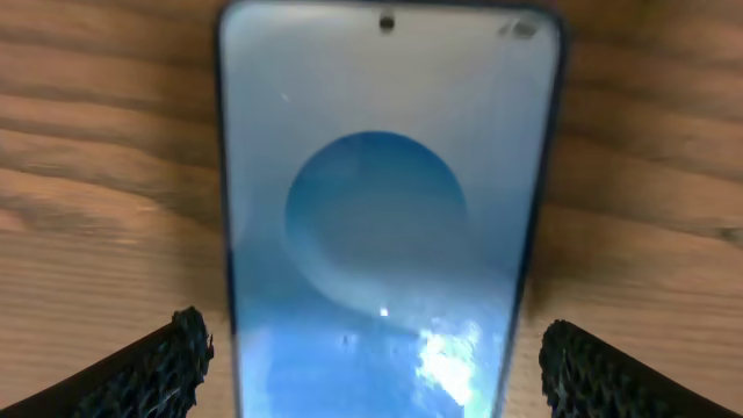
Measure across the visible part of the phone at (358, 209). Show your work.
Actual span ≈ 8.1 cm
Opposite edges: (225, 209), (535, 209)
Apparent span = 535 - 225 = 310 px
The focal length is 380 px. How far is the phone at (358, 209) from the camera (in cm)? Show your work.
Distance = focal length * actual span / apparent span = 380 * 8.1 / 310 = 9.9 cm
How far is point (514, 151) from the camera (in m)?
0.09
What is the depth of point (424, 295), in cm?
10.4
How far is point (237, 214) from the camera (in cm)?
10.0
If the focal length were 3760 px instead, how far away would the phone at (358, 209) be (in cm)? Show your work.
Distance = focal length * actual span / apparent span = 3760 * 8.1 / 310 = 98.2 cm
